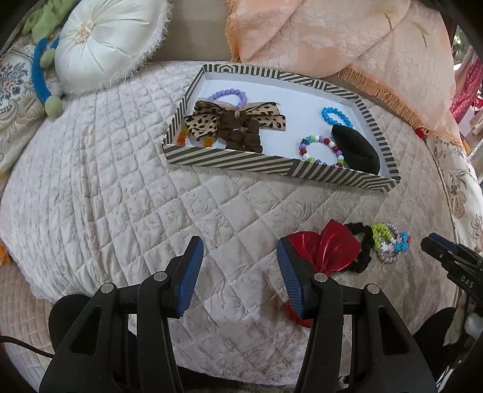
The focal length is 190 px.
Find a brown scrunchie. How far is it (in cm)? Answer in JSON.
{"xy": [245, 141], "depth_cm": 20.7}
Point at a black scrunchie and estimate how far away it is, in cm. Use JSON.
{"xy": [359, 265], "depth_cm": 15.8}
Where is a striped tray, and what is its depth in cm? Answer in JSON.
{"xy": [196, 156], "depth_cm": 19.8}
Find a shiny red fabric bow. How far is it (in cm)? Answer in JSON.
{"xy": [332, 250], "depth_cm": 15.7}
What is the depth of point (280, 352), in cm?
13.0
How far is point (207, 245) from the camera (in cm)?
17.3
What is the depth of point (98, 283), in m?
0.14
